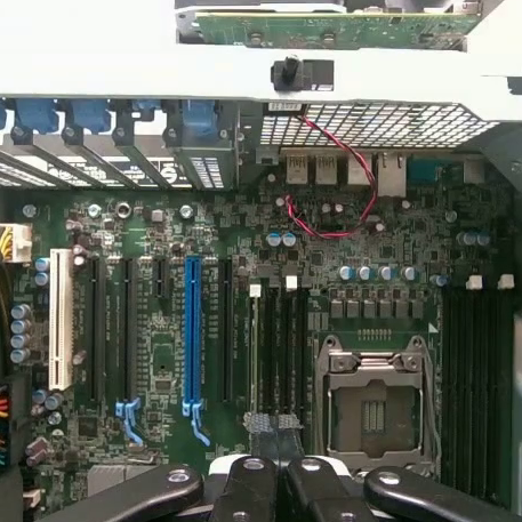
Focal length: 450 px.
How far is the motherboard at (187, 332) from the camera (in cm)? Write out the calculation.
True size ≈ 27.7 cm
Opposite edges: (15, 349), (442, 308)
Apparent size = √((442 − 15)² + (349 − 308)²) = 429 px
Distance from the camera = focal length × true size ÷ apparent size = 450 × 27.7 ÷ 429 = 29.1 cm
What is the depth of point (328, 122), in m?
0.214
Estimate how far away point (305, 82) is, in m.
0.141
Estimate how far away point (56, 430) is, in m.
0.288
